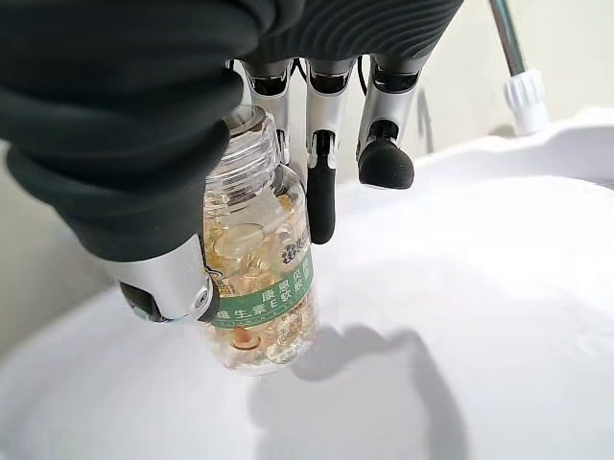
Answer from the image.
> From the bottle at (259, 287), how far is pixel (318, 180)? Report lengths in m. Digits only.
0.046
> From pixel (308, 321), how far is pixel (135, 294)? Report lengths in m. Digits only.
0.076
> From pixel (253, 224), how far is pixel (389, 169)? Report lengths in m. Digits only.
0.047
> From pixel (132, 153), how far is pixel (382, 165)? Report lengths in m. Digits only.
0.074
